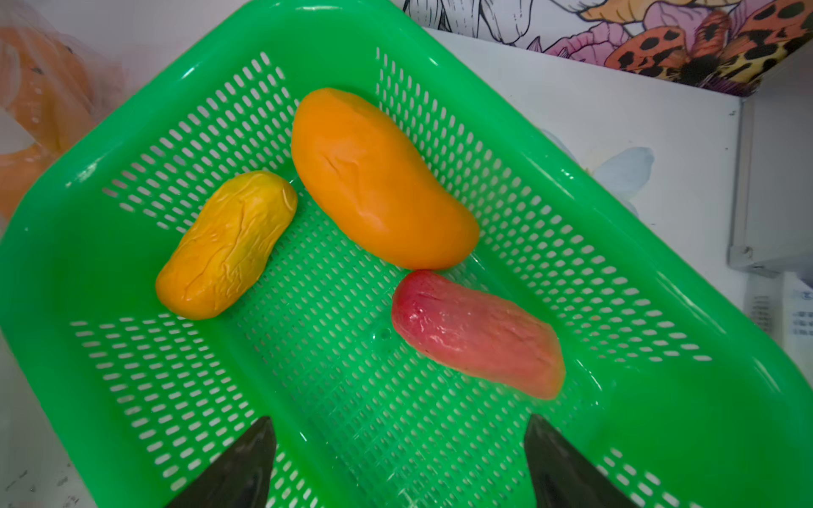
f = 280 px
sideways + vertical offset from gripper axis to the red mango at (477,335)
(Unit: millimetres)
Right 47 mm, down 25 mm
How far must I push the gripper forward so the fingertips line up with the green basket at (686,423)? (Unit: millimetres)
39 mm
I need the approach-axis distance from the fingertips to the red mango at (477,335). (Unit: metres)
0.075 m
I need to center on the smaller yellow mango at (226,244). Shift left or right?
Left
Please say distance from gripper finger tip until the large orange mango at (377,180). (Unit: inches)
5.2 in
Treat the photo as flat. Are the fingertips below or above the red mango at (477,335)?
Below
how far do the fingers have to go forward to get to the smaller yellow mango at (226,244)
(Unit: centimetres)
12.0 cm
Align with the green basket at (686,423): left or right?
Right
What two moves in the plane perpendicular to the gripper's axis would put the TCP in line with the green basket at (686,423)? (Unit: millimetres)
Right 153 mm, down 50 mm
